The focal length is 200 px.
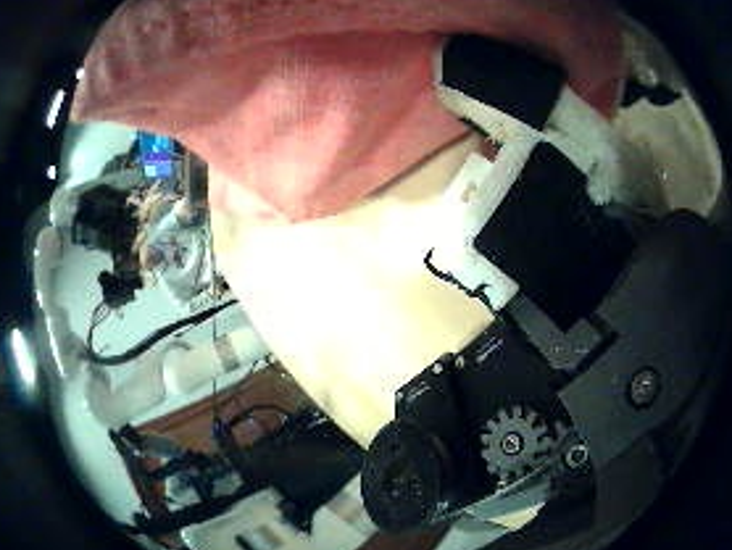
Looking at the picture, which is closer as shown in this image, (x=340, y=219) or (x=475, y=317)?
(x=475, y=317)

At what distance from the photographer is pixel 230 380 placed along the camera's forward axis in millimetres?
1400

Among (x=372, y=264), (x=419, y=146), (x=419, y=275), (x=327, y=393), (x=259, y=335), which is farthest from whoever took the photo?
(x=259, y=335)

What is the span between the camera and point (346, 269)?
17.2 cm

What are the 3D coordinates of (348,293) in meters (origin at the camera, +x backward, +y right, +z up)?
(-0.178, -0.015, -0.017)

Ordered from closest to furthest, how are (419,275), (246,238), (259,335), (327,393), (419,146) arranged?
(419,146) < (419,275) < (327,393) < (246,238) < (259,335)

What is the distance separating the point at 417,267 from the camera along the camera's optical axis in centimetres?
12.6

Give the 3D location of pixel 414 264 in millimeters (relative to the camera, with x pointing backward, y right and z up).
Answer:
(-127, 32, 7)

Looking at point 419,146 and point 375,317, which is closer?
point 419,146

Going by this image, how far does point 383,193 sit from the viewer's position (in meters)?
0.127

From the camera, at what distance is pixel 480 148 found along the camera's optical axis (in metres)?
0.080

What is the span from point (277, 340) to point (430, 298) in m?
0.344

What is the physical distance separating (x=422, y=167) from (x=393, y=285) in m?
0.082

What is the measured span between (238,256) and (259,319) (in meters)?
0.152

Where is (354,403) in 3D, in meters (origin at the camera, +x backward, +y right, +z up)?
(-0.239, -0.017, -0.172)

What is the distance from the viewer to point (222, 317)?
6.358 feet

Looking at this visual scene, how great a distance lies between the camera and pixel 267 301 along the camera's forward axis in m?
0.339

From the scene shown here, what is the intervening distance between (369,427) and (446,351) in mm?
198

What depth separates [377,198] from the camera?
0.429ft

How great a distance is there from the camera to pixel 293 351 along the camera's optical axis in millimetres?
324

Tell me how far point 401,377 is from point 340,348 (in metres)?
0.078

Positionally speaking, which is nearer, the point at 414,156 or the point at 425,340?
the point at 414,156

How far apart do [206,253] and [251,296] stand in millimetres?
1293
